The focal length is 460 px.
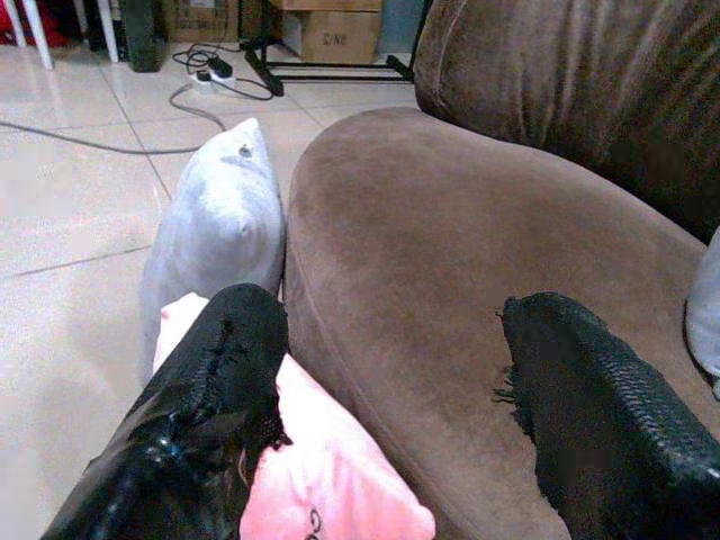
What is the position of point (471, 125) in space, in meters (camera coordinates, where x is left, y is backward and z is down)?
(-0.172, -0.706, -0.221)

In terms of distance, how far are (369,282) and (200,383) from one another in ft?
1.09

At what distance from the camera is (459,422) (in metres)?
0.31

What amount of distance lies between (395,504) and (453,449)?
53mm

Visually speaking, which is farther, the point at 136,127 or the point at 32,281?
the point at 136,127

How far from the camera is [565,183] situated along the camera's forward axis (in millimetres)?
580

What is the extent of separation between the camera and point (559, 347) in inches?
3.11

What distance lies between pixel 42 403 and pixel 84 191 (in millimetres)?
552

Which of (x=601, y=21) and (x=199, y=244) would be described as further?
(x=601, y=21)

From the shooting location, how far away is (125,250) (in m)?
0.93

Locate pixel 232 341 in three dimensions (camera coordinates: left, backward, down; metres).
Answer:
(0.021, -0.075, 0.012)

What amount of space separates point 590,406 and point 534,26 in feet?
2.30

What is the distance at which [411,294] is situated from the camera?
0.38 m

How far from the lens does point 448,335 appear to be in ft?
1.16

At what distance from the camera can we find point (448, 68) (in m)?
0.67

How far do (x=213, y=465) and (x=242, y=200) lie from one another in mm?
417

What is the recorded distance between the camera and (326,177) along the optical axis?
1.680 ft

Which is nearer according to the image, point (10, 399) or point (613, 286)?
point (613, 286)

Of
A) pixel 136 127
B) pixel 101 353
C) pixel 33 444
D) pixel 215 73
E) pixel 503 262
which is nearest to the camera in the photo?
pixel 503 262

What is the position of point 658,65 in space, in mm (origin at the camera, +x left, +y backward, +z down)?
(-400, -609, -272)

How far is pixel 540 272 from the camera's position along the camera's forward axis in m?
0.41

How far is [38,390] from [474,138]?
0.74 metres

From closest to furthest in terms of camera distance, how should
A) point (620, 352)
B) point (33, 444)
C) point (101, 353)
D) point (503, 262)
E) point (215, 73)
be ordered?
point (620, 352) → point (503, 262) → point (33, 444) → point (101, 353) → point (215, 73)
